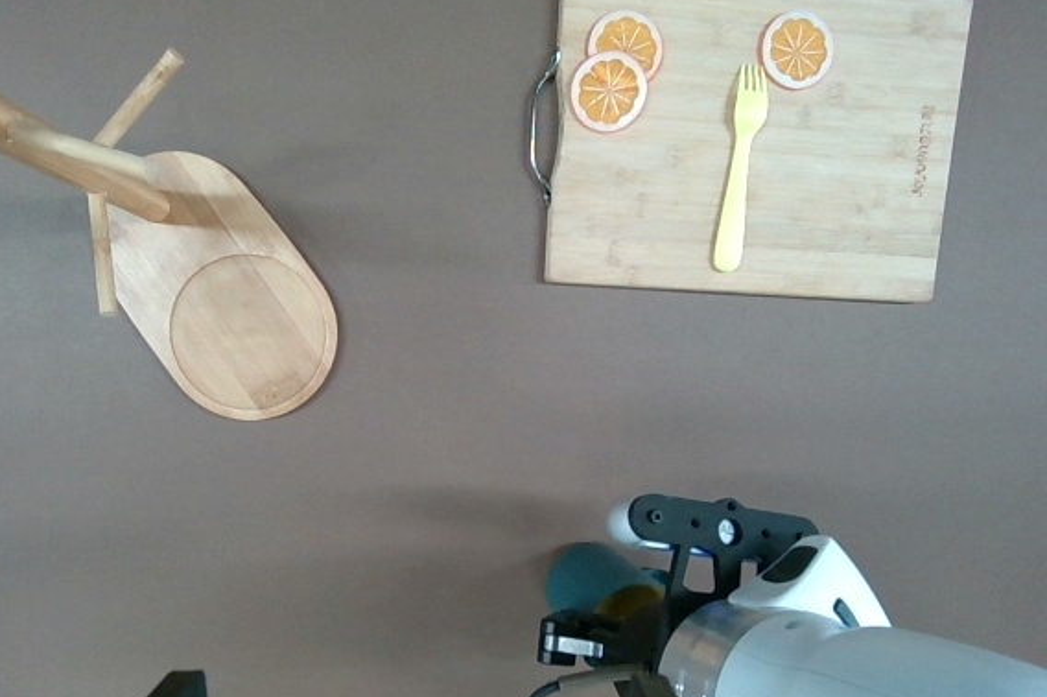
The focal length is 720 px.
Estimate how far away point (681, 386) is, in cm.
60.5
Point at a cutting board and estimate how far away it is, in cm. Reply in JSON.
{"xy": [848, 179], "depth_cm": 57.6}
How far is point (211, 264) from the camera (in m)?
0.547
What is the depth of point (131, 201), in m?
0.483
